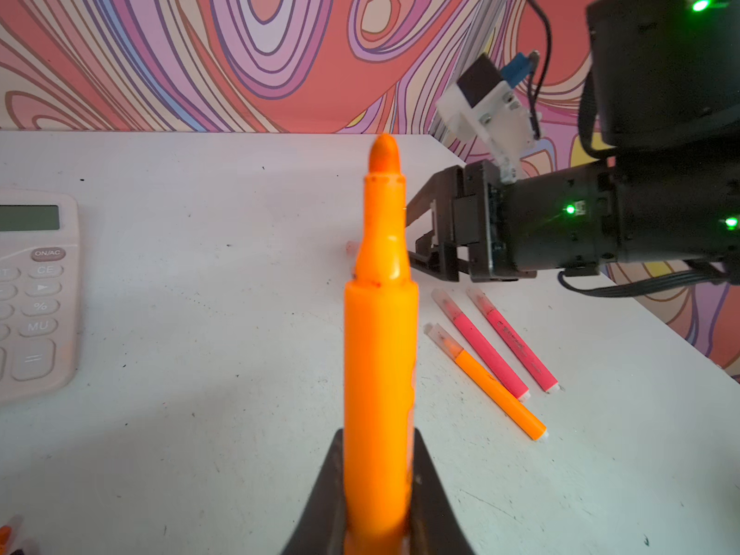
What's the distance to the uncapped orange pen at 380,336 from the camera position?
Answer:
6.0 cm
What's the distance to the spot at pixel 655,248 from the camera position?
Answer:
15.6 cm
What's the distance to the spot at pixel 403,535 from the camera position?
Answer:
6.9 cm
